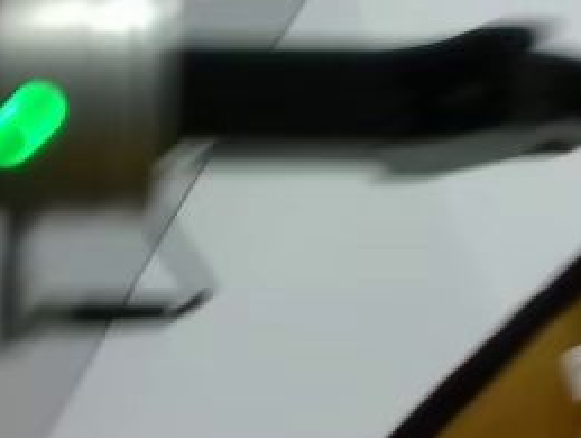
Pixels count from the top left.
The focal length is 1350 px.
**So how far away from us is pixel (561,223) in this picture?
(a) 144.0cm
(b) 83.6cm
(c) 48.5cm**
(b) 83.6cm

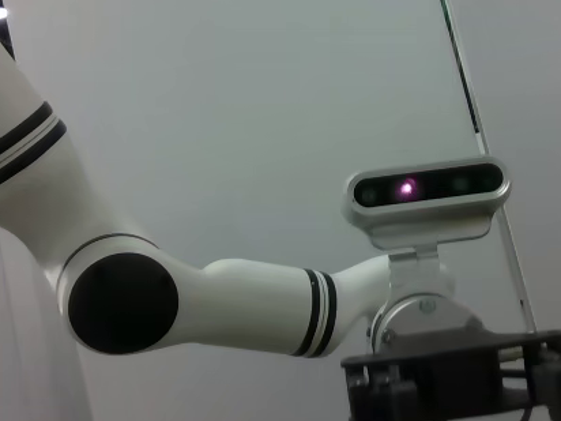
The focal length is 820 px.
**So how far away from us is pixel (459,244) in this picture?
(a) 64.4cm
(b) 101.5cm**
(a) 64.4cm

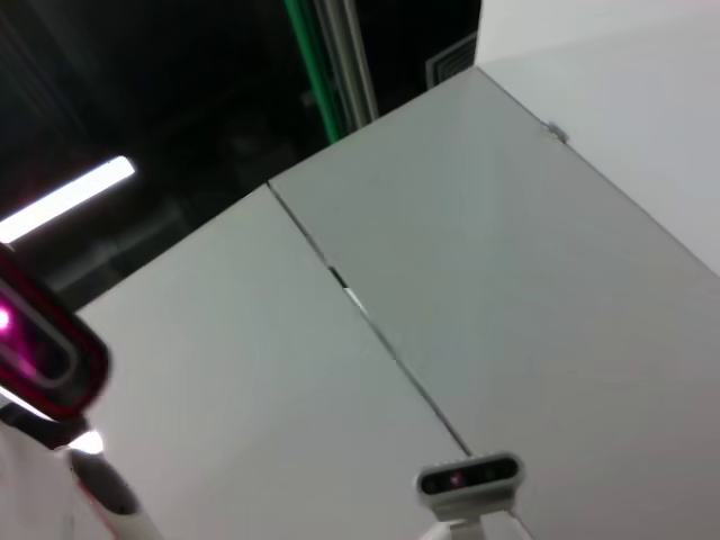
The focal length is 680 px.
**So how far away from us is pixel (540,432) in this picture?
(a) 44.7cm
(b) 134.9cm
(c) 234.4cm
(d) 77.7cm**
(d) 77.7cm

